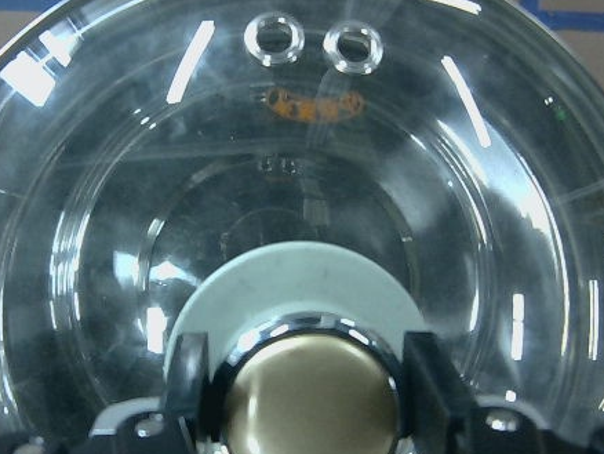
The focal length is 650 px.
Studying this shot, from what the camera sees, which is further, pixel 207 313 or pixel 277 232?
pixel 277 232

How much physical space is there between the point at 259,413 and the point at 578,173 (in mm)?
125

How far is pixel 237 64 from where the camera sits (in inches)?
7.63

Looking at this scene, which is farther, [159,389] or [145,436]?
[159,389]

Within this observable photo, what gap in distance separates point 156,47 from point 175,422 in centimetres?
11.8

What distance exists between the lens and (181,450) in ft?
0.340

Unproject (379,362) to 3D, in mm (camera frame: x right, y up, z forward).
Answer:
(17, -29, 143)

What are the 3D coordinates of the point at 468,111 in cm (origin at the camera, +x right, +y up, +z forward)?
(5.1, 3.6, 20.1)

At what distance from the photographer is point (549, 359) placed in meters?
0.214

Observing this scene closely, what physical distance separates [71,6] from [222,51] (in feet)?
0.150

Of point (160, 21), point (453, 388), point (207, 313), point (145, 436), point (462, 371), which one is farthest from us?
point (462, 371)

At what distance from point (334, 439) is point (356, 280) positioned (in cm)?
4.1

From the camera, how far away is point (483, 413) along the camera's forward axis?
11.8 cm

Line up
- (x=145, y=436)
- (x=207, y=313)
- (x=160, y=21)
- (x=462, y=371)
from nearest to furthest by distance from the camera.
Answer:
(x=145, y=436) < (x=207, y=313) < (x=160, y=21) < (x=462, y=371)

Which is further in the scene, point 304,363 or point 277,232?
point 277,232

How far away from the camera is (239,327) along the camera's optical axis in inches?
6.06

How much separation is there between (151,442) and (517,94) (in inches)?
5.86

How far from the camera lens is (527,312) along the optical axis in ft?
0.705

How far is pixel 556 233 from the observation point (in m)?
0.208

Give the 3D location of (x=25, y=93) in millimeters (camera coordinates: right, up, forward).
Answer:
(-81, 39, 184)

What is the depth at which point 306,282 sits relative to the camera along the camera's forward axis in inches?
6.31

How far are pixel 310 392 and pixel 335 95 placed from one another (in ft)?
0.319

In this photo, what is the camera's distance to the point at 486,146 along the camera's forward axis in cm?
20.4
